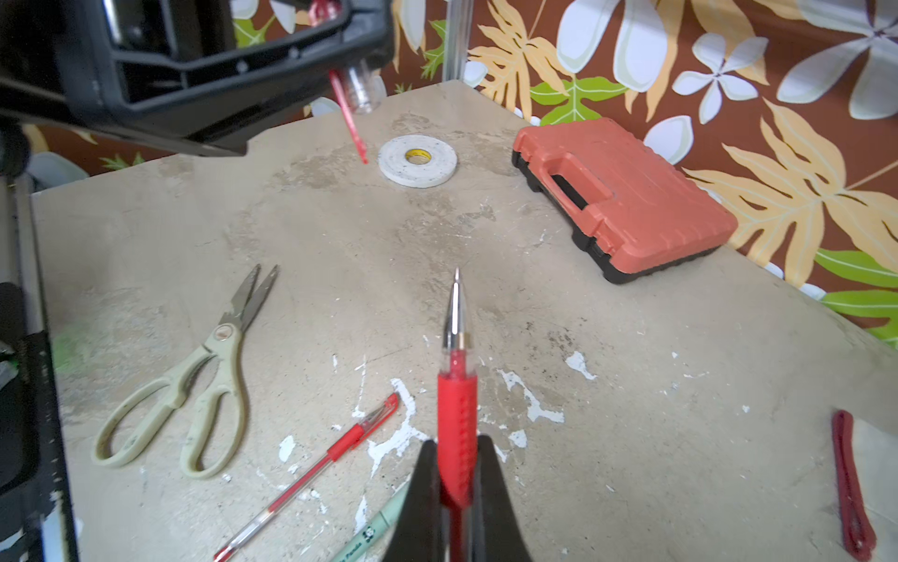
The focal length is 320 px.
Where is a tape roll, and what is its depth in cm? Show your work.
Location: (416, 160)
Edges: (377, 157), (456, 165)
Size in pixels = √((456 − 377)² + (165 − 157)²) = 79 px
Actual size ≈ 12.1 cm
Distance from the camera = focal length × actual size / size in pixels = 320 × 12.1 / 79 = 49.0 cm
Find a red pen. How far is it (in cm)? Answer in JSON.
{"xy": [456, 385], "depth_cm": 7.6}
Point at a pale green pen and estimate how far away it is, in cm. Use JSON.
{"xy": [381, 521], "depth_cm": 22.0}
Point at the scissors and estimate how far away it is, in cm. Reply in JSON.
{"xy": [222, 344], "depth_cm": 28.6}
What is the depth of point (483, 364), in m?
0.309
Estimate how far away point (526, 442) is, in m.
0.271
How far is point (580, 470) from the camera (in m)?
0.262
